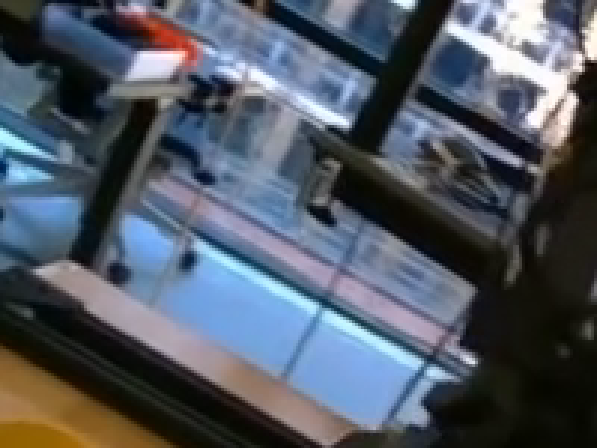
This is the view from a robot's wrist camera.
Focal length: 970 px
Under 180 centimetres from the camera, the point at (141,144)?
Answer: no
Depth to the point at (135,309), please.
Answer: Roughly 84 centimetres.
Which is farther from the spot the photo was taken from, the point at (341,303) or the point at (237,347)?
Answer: The farther one is the point at (341,303).
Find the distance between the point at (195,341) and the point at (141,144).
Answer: Around 160 centimetres.
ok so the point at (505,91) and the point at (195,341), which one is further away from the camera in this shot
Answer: The point at (505,91) is further away.
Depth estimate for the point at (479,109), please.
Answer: 326 centimetres.
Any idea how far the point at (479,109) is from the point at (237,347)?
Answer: I'd say 115 centimetres.
